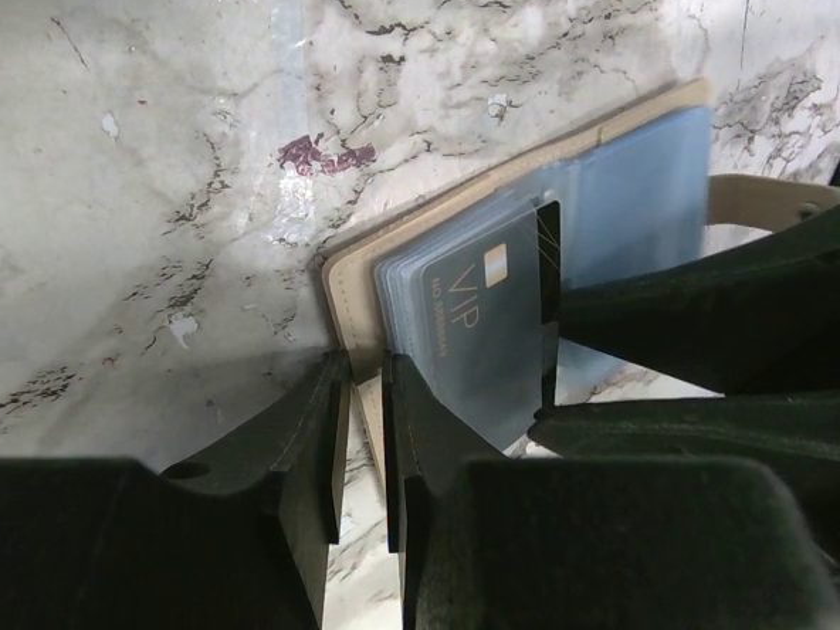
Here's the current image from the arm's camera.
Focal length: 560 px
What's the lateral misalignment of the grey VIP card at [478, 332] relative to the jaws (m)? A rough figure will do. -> For the grey VIP card at [478, 332]: 0.03 m right.
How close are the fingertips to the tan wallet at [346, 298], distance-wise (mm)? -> Around 21 mm, I'd say.
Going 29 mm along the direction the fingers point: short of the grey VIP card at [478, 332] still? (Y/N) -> N
